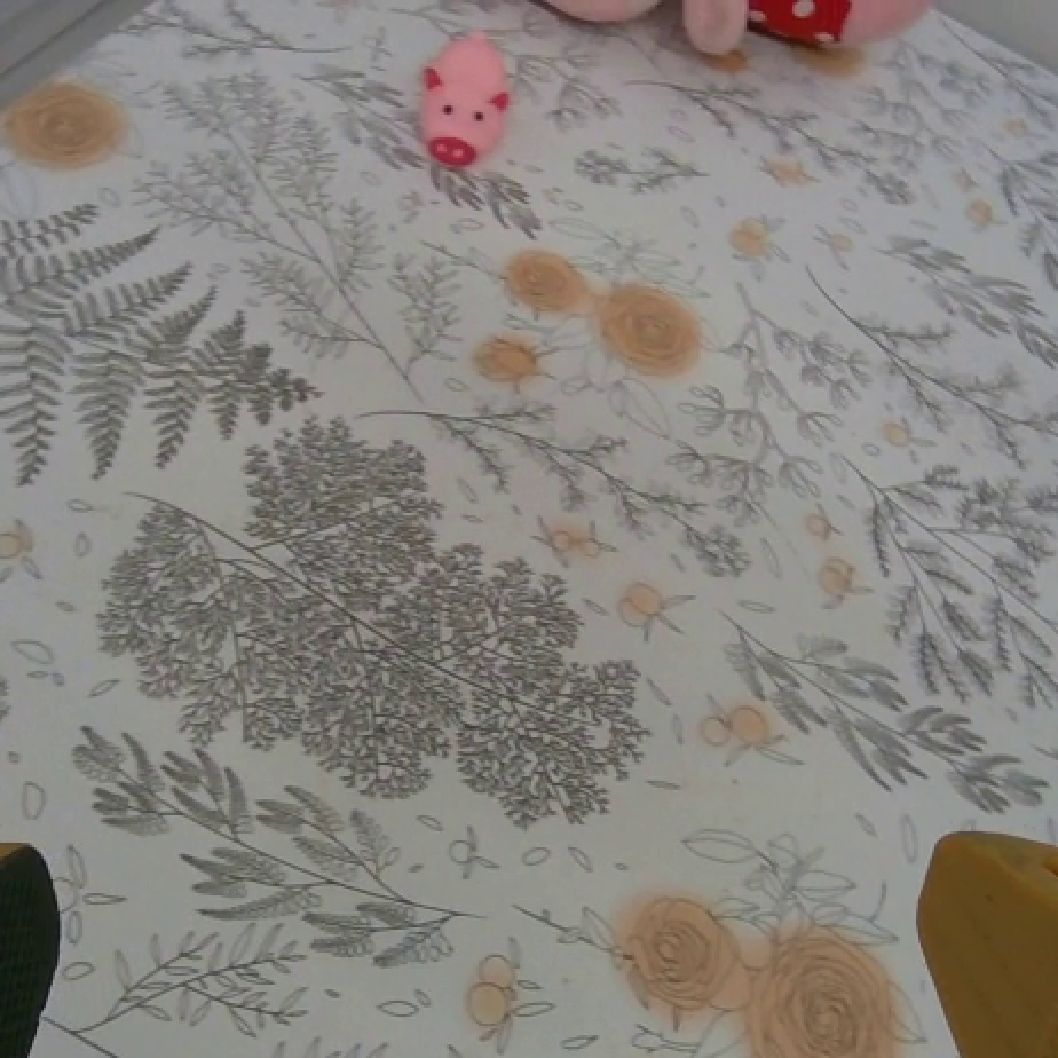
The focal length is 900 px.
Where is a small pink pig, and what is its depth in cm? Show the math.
Position in the image: (466, 104)
Endpoints: (420, 100), (511, 100)
Size in pixels = 511 - 420 = 91 px
Actual size: about 3.3 cm
Depth = focal length * actual size / size in pixels = 900 * 3.3 / 91 = 32.6 cm
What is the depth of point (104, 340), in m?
0.279
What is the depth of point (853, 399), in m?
0.325
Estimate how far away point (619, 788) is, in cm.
25.1
